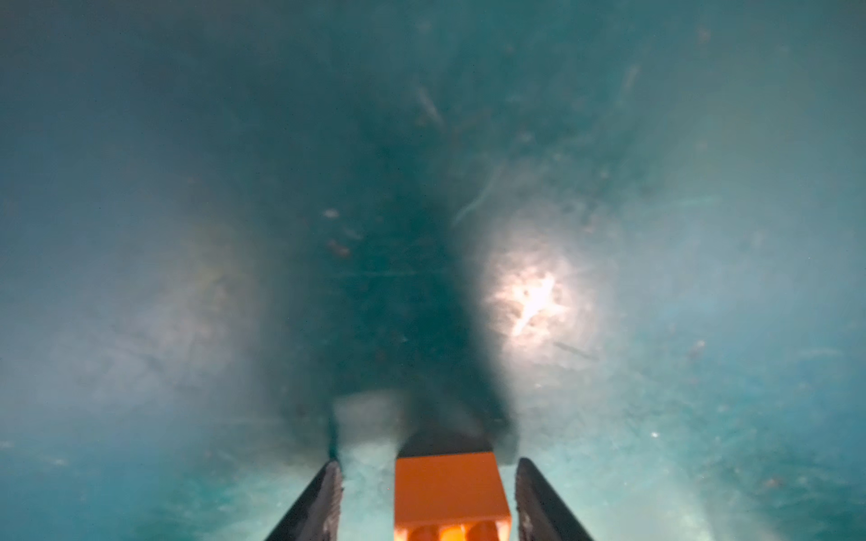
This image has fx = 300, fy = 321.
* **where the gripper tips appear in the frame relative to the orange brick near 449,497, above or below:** above
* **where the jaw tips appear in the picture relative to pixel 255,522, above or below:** above
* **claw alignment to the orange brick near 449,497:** right 0.6 cm, then down 0.0 cm
